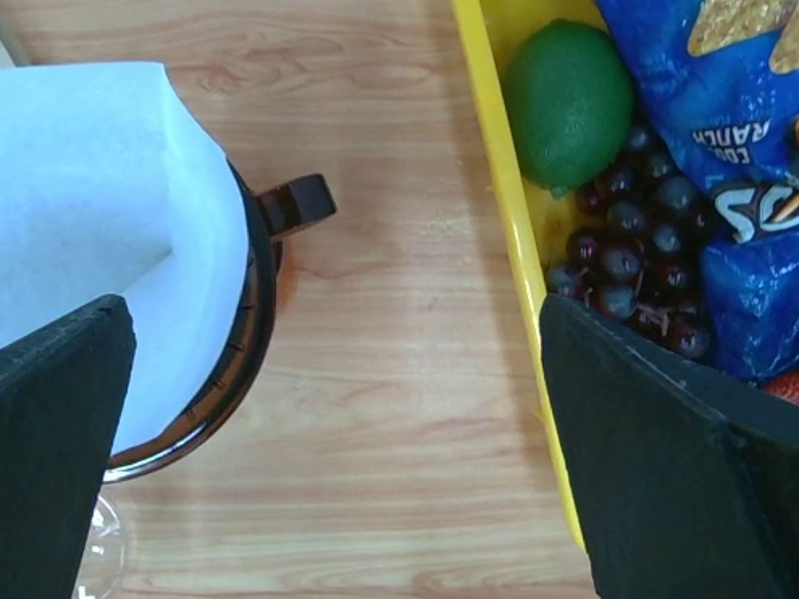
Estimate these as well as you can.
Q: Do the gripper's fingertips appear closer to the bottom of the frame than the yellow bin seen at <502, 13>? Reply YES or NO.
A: YES.
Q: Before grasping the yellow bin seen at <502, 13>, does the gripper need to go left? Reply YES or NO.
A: NO
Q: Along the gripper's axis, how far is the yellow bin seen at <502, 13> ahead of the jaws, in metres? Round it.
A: About 0.25 metres.
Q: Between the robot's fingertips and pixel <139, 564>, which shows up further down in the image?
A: Pixel <139, 564>.
